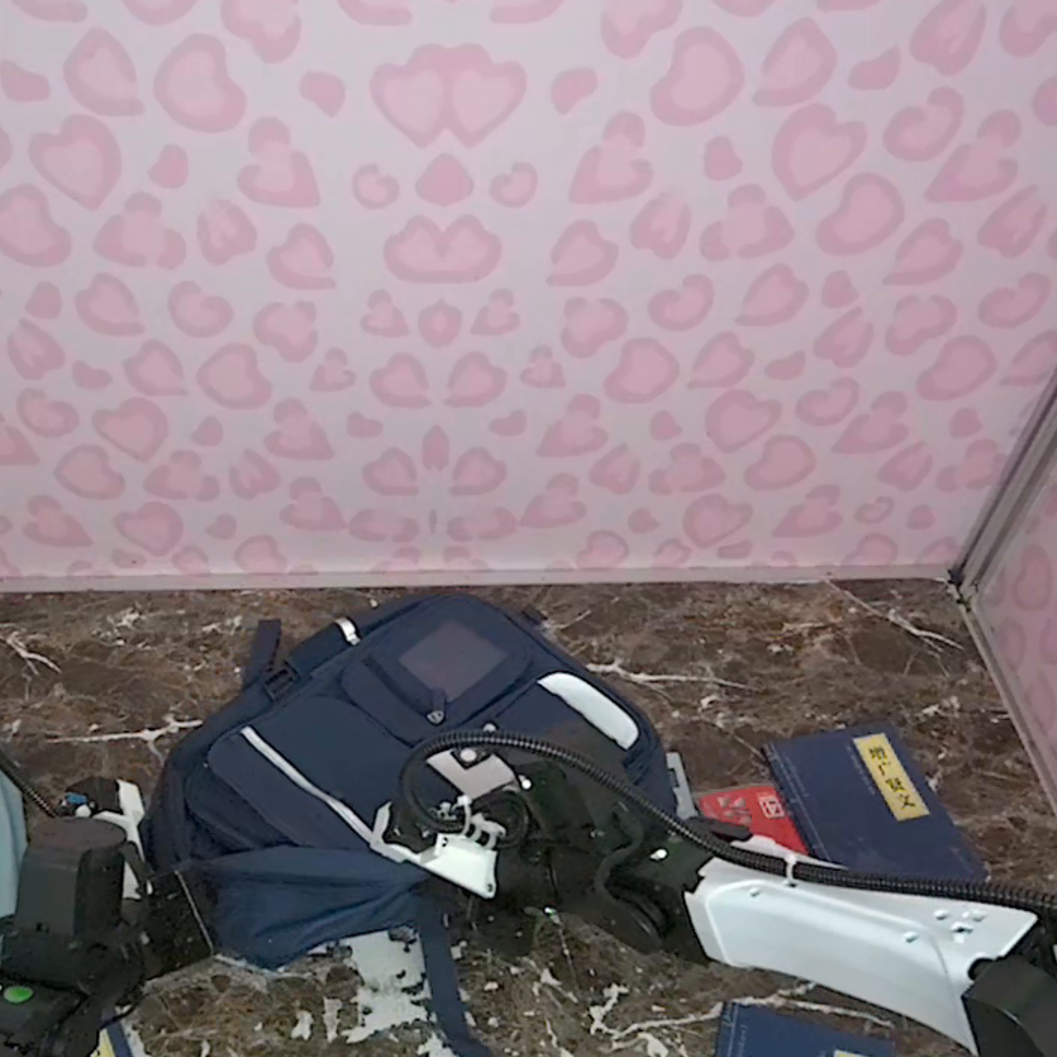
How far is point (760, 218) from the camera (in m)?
0.97
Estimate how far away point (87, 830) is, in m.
0.69
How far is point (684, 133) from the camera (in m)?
0.91
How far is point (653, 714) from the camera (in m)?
1.11
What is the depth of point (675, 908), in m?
0.65
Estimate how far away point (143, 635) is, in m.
1.18
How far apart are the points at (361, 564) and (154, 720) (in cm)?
30.1
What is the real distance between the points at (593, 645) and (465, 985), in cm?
40.9
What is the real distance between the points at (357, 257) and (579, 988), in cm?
65.6
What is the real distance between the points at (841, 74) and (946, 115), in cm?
9.8
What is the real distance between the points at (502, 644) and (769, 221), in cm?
44.1
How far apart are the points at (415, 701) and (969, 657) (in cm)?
58.1
